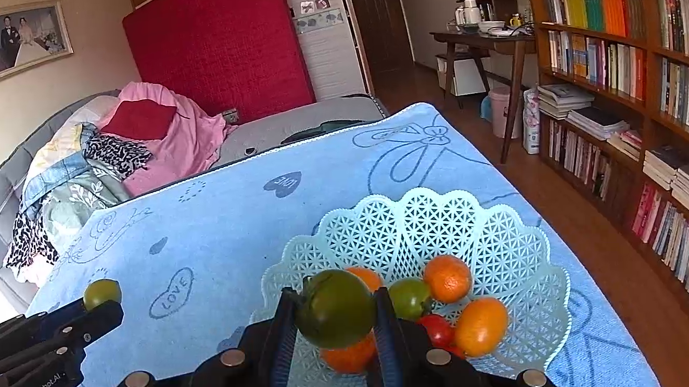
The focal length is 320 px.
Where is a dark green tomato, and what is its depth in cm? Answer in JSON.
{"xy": [337, 309], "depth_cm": 10.7}
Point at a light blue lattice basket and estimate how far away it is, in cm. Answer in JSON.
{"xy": [386, 236], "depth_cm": 29.2}
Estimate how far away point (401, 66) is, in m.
4.93
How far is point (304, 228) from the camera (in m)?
0.39
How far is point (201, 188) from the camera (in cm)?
58.2
